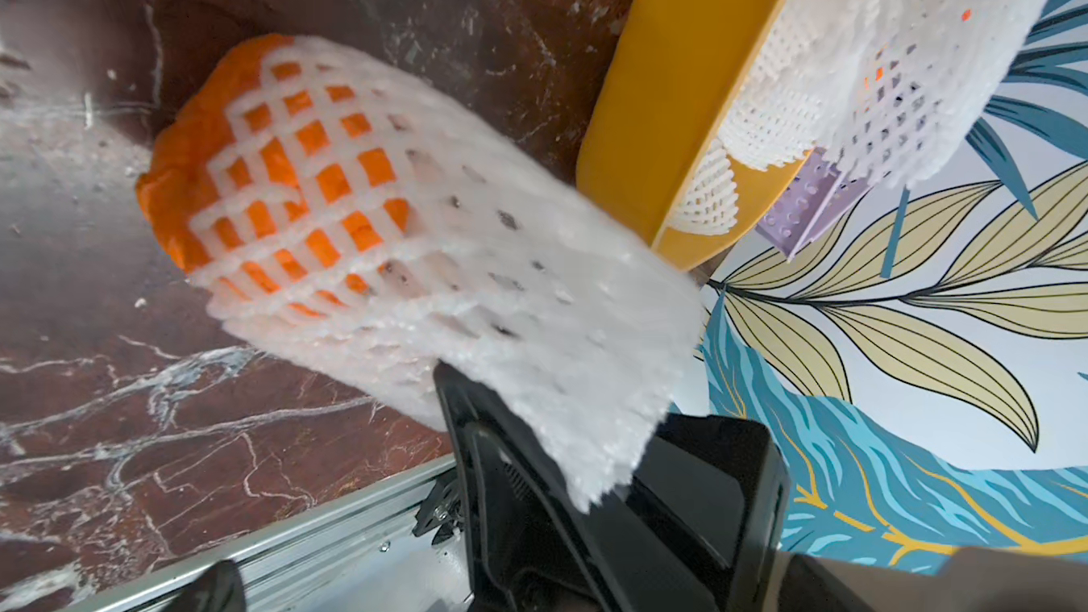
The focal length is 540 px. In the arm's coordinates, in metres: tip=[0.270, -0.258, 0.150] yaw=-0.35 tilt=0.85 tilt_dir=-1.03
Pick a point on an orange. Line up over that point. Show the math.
Orange: pixel (190, 158)
Spot straight below the gripper: (337, 345)
Error right in the image ≈ -0.004 m
Error up in the image ≈ 0.024 m
Image right, in the arm's axes = (cos(yaw), sin(yaw)) = (cos(-0.35), sin(-0.35)) = (0.939, -0.343)
Image up, in the arm's axes = (-sin(yaw), cos(yaw)) = (0.343, 0.939)
Move = error right × image right + error up × image up = -0.004 × (0.939, -0.343) + 0.024 × (0.343, 0.939) = (0.004, 0.024) m
Target = tip + move = (0.270, -0.258) + (0.004, 0.024) = (0.274, -0.234) m
Length of the move = √(0.004² + 0.024²) = 0.024 m
Lined up before moving (within 0.02 m)? 0.024 ≥ 0.02, so no
